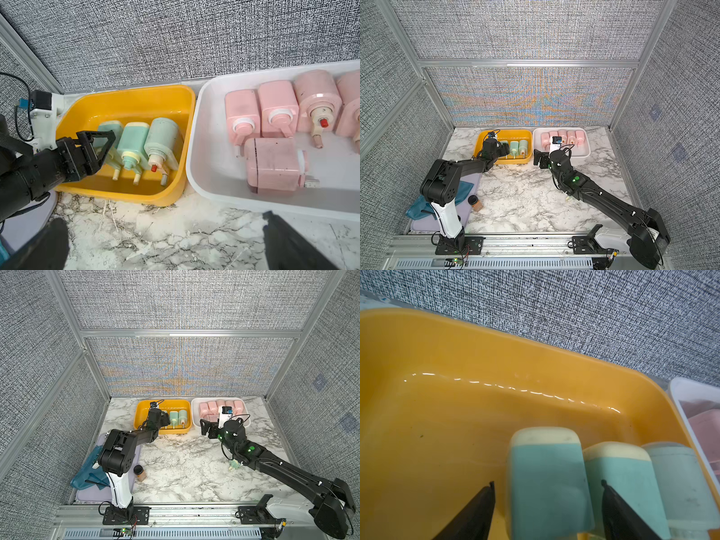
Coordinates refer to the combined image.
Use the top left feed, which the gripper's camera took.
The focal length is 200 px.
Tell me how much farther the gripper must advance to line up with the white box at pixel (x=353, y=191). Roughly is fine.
About 0.15 metres along the axis.
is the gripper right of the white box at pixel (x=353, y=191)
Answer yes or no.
No.
